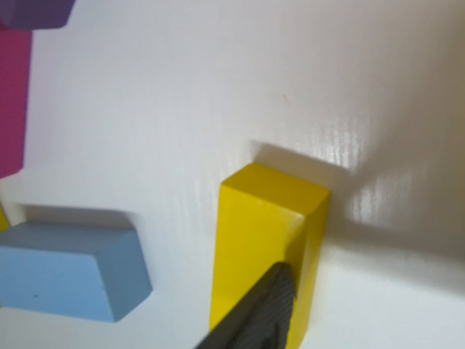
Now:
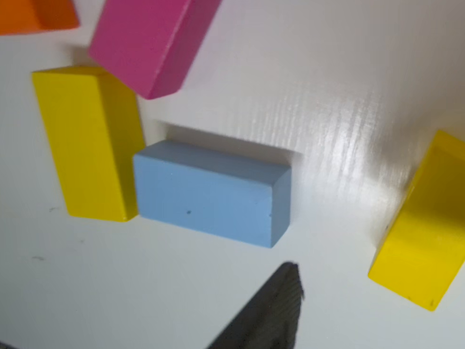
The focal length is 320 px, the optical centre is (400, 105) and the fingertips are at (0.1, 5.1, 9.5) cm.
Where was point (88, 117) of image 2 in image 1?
out of view
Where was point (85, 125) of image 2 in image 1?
out of view
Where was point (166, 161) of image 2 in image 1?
[4, 246]
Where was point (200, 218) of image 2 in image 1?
[49, 300]
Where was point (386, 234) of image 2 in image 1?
[213, 289]
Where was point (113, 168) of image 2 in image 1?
out of view
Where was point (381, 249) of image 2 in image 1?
[213, 307]
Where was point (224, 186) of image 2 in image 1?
[56, 264]
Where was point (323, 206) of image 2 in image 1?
[175, 264]
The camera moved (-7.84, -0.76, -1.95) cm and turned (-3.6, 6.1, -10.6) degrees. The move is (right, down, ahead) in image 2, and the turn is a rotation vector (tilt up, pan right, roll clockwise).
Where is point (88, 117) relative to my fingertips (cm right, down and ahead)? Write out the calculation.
Same point in image 1: out of view, so can't triangulate
Depth by eye ≈ 12.9 cm
Right of the camera = (x - centre x) * depth / focal length = (88 - 400) * 12.9 / 320 = -12.6 cm
Down from the camera = (y - centre y) * depth / focal length = (117 - 105) * 12.9 / 320 = 0.5 cm
Offset = (right, down, depth) - fingertips = (-12.6, 0.5, 12.9) - (0.1, 5.1, 9.5) = (-12.7, -4.6, 3.4) cm
Between the fingers? no
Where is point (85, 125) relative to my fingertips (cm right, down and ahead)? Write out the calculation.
Same point in image 1: out of view, so can't triangulate
Depth by eye ≈ 13.0 cm
Right of the camera = (x - centre x) * depth / focal length = (85 - 400) * 13.0 / 320 = -12.8 cm
Down from the camera = (y - centre y) * depth / focal length = (125 - 105) * 13.0 / 320 = 0.8 cm
Offset = (right, down, depth) - fingertips = (-12.8, 0.8, 13.0) - (0.1, 5.1, 9.5) = (-12.9, -4.3, 3.5) cm
Between the fingers? no
